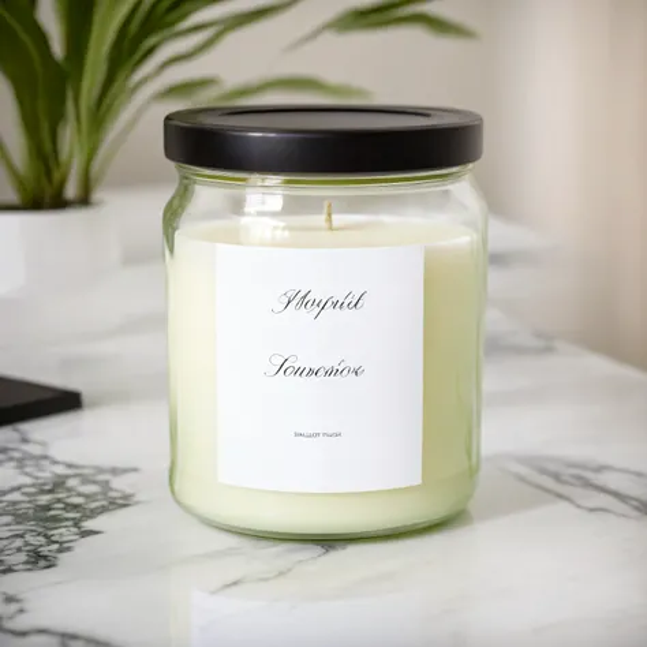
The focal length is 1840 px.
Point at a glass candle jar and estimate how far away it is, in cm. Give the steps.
Position in the image: (324, 318)
Edge pixels: (324, 535), (328, 109)
Apparent size = sqrt((328 - 324)^2 + (535 - 109)^2) = 426 px
True size: about 11.3 cm
Depth = focal length * true size / apparent size = 1840 * 11.3 / 426 = 48.8 cm
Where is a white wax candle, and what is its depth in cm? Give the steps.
Position in the image: (436, 391)
Edge pixels: (171, 418), (479, 341)
Apparent size = sqrt((479 - 171)^2 + (418 - 341)^2) = 317 px
True size: about 8.7 cm
Depth = focal length * true size / apparent size = 1840 * 8.7 / 317 = 50.5 cm
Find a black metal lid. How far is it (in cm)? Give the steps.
Position in the image: (322, 138)
Edge pixels: (164, 138), (481, 138)
Apparent size = 481 - 164 = 317 px
True size: about 8.2 cm
Depth = focal length * true size / apparent size = 1840 * 8.2 / 317 = 47.6 cm
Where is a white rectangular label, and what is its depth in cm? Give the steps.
Position in the image: (318, 367)
Edge pixels: (318, 250), (318, 490)
Apparent size = 490 - 250 = 240 px
True size: about 6.3 cm
Depth = focal length * true size / apparent size = 1840 * 6.3 / 240 = 48.3 cm
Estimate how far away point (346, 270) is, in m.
0.477
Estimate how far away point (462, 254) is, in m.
0.497
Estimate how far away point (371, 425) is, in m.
0.489
